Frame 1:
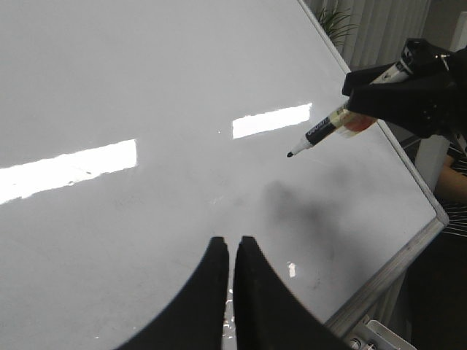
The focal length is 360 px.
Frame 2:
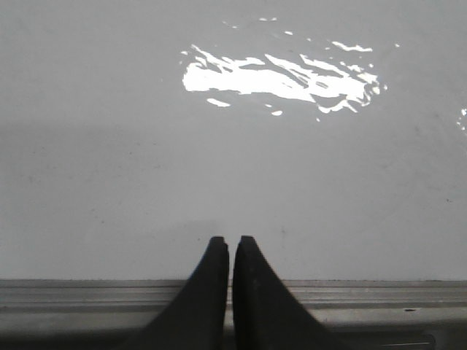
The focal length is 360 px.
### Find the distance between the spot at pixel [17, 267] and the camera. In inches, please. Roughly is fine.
About 6 inches from the camera.

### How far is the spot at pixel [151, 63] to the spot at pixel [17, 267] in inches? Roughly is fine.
It comes to 4 inches.

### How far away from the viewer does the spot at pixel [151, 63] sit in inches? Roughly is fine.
7 inches.

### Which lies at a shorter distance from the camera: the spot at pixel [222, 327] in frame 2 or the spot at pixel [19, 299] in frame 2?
Going with the spot at pixel [222, 327] in frame 2.

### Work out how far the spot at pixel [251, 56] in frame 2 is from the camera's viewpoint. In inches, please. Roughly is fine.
About 7 inches from the camera.

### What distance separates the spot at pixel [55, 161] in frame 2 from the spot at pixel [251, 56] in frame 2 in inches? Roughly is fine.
~4 inches

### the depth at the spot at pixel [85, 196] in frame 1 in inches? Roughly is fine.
About 10 inches.

